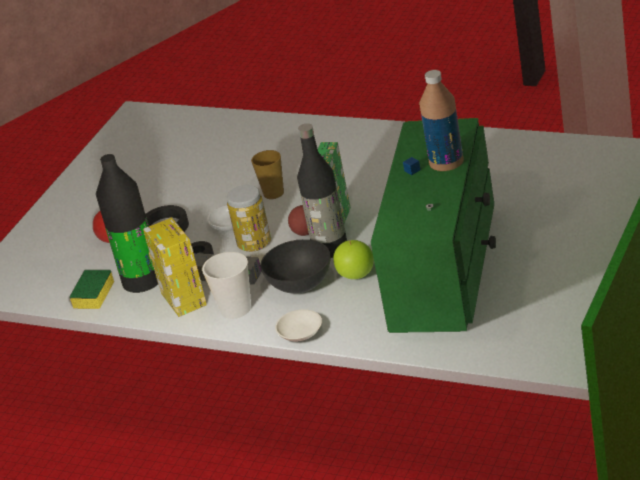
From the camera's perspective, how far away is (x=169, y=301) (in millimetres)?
3668

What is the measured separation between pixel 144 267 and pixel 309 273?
34.5 centimetres

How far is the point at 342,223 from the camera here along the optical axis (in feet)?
12.158

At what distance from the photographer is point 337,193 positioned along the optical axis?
367.1 cm

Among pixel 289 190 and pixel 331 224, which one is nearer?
pixel 331 224

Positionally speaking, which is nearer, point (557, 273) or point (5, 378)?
point (557, 273)

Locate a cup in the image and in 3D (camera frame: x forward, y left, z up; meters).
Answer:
[229,283], at (3.544, 0.180, -0.087)

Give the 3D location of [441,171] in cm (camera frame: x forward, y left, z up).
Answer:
(351.9, -24.0, 13.5)

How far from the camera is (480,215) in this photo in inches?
140.85

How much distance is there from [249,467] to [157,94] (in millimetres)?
2099

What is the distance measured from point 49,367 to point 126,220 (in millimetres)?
1634

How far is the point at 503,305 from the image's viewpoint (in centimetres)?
349.1

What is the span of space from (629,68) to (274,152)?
7.789 ft

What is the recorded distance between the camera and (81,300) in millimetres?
3712

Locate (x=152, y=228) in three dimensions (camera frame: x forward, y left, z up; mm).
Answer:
(3621, 341, 23)

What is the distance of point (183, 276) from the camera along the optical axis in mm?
3602

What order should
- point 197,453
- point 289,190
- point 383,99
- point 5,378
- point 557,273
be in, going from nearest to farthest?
point 557,273, point 289,190, point 197,453, point 5,378, point 383,99

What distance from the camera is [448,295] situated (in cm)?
340.0
